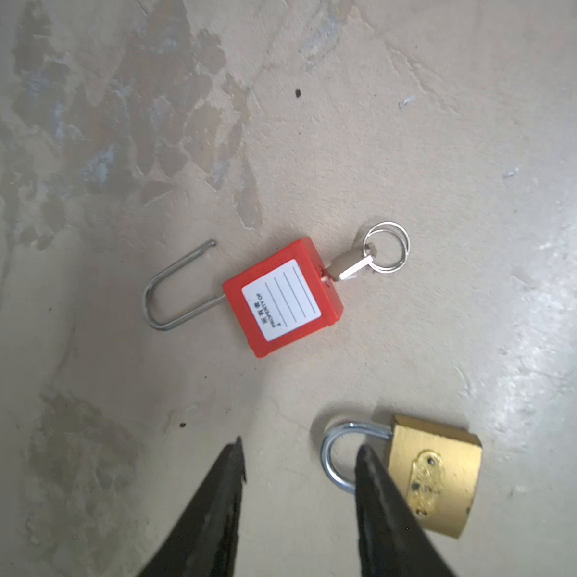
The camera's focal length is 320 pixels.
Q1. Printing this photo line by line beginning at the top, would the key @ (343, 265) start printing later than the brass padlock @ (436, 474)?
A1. no

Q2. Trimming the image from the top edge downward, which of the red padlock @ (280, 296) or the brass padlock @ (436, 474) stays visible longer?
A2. the brass padlock

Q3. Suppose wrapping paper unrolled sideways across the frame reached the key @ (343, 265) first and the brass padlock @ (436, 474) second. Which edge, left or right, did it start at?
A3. left

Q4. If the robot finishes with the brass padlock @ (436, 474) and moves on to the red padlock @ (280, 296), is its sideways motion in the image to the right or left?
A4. left

